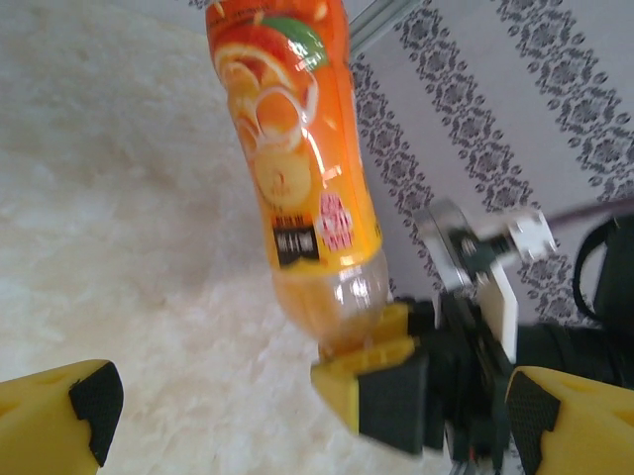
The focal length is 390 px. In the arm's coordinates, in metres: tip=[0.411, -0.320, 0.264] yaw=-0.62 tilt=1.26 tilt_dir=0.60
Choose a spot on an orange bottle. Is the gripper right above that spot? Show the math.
Orange bottle: pixel (287, 148)
Spot straight below the gripper: (12, 470)
Error right in the picture ~ 0.000 m
Error up in the picture ~ 0.100 m
Picture right, in the arm's axes = (cos(yaw), sin(yaw)) = (cos(-0.62), sin(-0.62)) = (0.814, -0.581)
Picture up, in the arm's axes = (-sin(yaw), cos(yaw)) = (0.581, 0.814)
Move = error right * picture right + error up * picture up = 0.000 * (0.814, -0.581) + 0.100 * (0.581, 0.814) = (0.058, 0.081) m
Target = tip + move = (0.411, -0.320) + (0.058, 0.081) = (0.469, -0.239) m
Length of the move = sqrt(0.058**2 + 0.081**2) = 0.100 m
Lined up (within 0.02 m)? 0.100 >= 0.02, so no
